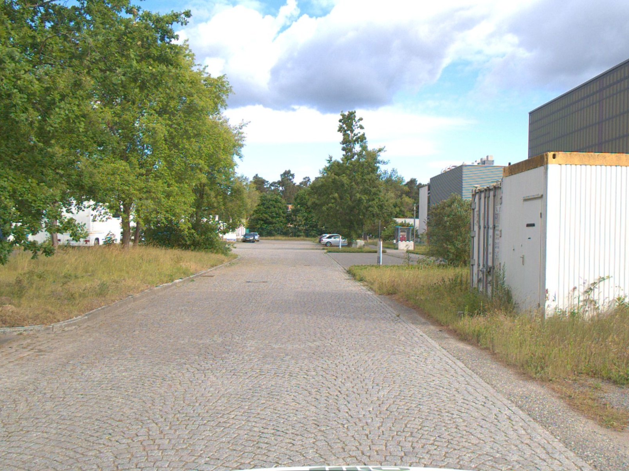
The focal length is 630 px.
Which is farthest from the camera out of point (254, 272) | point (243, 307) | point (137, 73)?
point (254, 272)

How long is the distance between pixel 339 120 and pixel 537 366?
6032cm

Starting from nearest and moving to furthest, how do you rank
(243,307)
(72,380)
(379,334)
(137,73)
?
1. (72,380)
2. (379,334)
3. (137,73)
4. (243,307)

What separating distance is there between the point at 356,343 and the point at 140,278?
10.0 meters

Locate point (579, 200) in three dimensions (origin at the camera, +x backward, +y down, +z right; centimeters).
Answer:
(-1019, -53, 428)

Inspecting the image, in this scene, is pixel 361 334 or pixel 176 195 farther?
pixel 176 195

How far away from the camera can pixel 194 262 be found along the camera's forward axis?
26520mm

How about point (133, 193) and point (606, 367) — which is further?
point (133, 193)

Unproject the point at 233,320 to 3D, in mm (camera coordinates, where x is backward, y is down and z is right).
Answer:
(-11150, 1419, -1424)

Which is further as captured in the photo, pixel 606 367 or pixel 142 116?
pixel 142 116

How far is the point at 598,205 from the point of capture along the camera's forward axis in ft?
33.4

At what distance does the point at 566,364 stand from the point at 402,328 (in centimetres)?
334

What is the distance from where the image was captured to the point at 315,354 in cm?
811

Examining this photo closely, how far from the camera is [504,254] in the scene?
12.6 metres

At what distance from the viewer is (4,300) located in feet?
36.7

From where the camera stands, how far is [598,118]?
3612cm

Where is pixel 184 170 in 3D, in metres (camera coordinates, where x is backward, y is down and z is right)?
(-32.75, -3.20, -6.68)

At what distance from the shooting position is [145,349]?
27.5ft

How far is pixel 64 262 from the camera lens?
61.6ft

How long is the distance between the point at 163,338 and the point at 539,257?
20.3ft

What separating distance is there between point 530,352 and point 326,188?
189 feet

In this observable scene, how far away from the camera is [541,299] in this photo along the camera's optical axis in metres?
10.3

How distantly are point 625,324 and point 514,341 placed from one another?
142 cm
